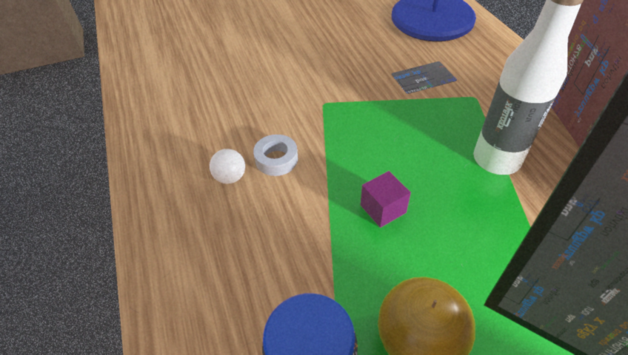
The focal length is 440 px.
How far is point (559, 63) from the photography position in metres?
0.433

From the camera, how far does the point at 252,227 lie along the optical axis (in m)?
0.508

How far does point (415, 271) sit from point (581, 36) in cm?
36.4

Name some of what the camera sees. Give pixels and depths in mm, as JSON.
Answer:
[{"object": "card", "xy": [423, 77], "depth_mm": 677}, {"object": "cube", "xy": [384, 198], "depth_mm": 480}, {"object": "ball", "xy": [226, 166], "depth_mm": 520}]

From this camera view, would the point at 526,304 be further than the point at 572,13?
No

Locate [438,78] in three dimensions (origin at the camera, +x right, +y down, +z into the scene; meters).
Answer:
(0.191, -0.151, 0.673)

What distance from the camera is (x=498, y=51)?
71.6 cm

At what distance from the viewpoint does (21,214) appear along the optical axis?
1.398 m

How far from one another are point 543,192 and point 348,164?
0.777 ft

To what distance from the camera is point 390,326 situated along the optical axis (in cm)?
36.7

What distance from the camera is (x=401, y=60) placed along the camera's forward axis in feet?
2.324

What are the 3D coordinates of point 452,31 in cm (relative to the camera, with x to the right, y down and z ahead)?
(22.9, -24.1, 72.7)

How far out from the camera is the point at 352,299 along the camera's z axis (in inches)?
17.57

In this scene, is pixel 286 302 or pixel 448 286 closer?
pixel 286 302

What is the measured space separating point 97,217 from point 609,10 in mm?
1381

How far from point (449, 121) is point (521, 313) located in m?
0.331

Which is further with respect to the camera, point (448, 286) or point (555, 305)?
point (448, 286)

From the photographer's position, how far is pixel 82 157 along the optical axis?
1553mm
